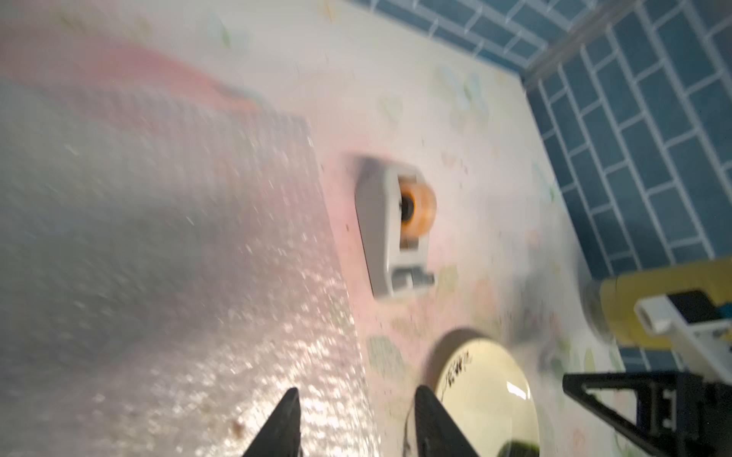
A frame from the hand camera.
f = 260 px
What is the forward (approach-axis) distance from the jaw tips to the bubble wrap at 174,303?
~7.1 centimetres

How far apart sideways are the gripper tips and the bubble wrap at 174,303, and in what direction?
left: 12.5 centimetres

